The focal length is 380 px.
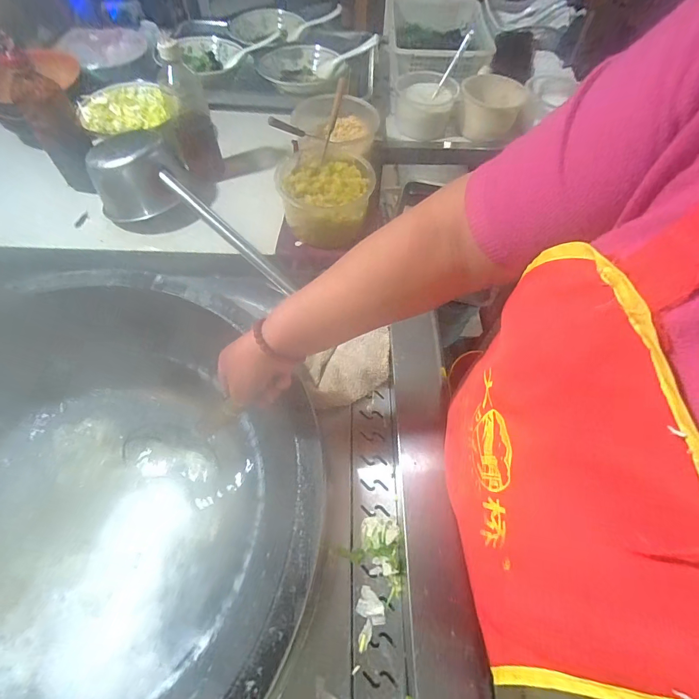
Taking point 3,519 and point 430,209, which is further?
point 3,519

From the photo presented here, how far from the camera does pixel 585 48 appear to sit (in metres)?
1.002

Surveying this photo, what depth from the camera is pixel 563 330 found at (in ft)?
0.658

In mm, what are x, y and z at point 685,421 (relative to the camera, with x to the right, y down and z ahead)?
(135, 29, 152)

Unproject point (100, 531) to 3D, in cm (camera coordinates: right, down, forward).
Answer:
(-35.5, 25.9, 53.7)

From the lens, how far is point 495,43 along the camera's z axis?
2.910 ft

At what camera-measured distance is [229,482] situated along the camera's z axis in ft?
1.870

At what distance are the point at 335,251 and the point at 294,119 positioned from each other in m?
0.425

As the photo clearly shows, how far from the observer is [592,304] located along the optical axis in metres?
0.184

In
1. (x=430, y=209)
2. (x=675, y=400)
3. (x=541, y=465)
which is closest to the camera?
(x=675, y=400)

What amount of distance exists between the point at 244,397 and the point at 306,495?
0.445 feet

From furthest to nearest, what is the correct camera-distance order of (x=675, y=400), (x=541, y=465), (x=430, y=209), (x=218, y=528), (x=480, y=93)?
(x=480, y=93) → (x=218, y=528) → (x=430, y=209) → (x=541, y=465) → (x=675, y=400)

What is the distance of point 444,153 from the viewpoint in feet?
2.686

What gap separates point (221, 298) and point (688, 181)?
518 millimetres

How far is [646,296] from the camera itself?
0.532 feet

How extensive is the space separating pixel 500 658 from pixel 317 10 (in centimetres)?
238.3

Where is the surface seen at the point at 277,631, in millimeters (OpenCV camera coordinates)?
(-71, 278, 371)

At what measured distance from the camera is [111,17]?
1.526 m

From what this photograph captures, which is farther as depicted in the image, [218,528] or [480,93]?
[480,93]

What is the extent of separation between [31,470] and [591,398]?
750 mm

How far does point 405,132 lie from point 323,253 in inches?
16.37

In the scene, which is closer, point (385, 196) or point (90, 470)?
point (90, 470)

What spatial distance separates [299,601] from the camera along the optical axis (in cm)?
38.3
